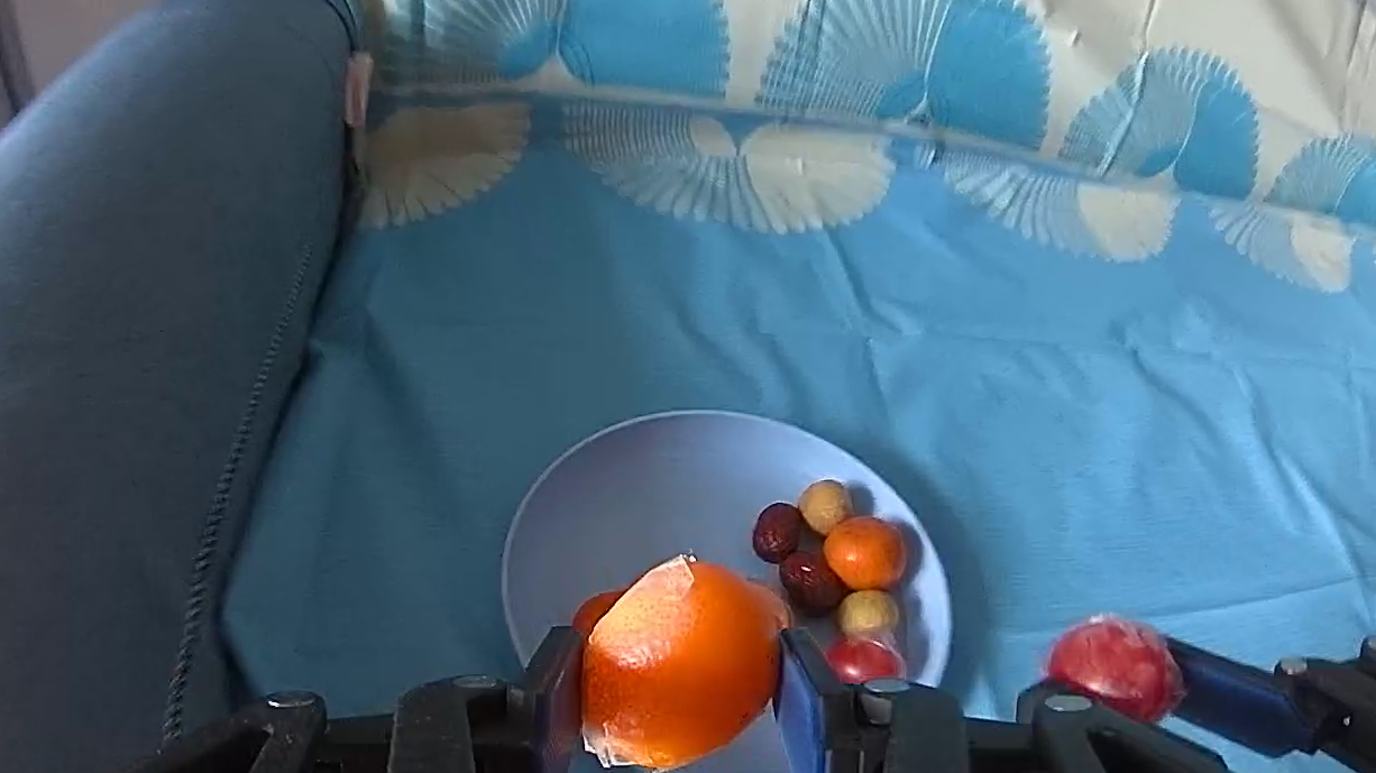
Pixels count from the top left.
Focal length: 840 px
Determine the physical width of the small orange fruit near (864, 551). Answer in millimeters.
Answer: Close to 39 millimeters.
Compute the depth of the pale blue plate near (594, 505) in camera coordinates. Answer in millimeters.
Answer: Looks like 384 millimeters.
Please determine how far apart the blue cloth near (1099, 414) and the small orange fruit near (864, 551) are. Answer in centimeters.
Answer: Around 23.4 centimeters.
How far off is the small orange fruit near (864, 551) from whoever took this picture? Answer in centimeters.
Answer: About 36.7 centimeters.
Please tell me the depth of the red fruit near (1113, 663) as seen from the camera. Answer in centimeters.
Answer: 16.4 centimeters or so.
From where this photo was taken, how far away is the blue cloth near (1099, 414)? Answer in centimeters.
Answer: Somewhere near 49.2 centimeters.
